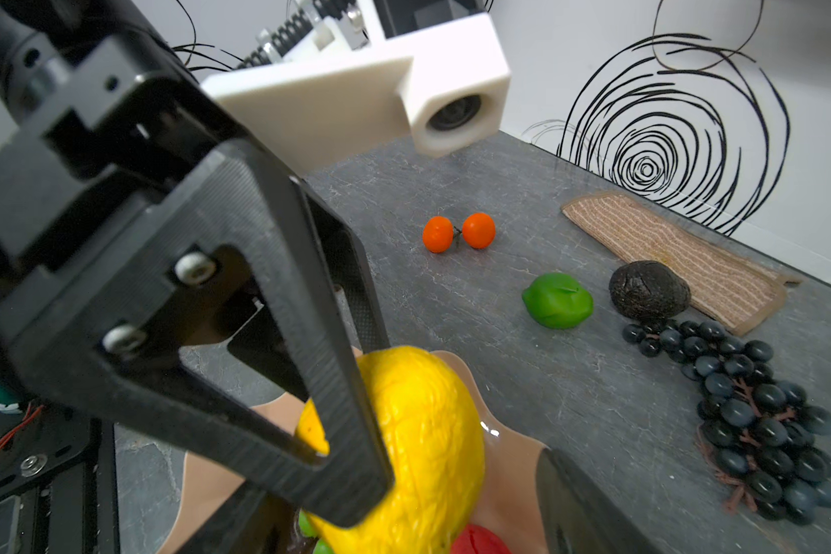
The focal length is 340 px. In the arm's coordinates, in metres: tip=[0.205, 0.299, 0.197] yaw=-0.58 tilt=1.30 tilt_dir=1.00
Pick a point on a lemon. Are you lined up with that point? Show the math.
Lemon: at (400, 543)
Going straight down, the gripper lands at: (410, 466)
Gap right in the picture ~ -0.002 m
Gap up in the picture ~ -0.019 m
Picture right, in the arm's axes = (cos(yaw), sin(yaw)) = (cos(-0.58), sin(-0.58)) = (0.836, -0.548)
Picture up, in the arm's axes = (-sin(yaw), cos(yaw)) = (0.548, 0.836)
Move = gap right * picture right + gap up * picture up = -0.002 * (0.836, -0.548) + (-0.019) * (0.548, 0.836) = (-0.012, -0.015) m
Target = tip + move = (0.205, 0.299) + (-0.012, -0.015) = (0.193, 0.284) m
Distance to move = sqrt((-0.012)**2 + (-0.015)**2) = 0.019 m
Lined up (within 0.02 m)? 0.019 < 0.02, so yes
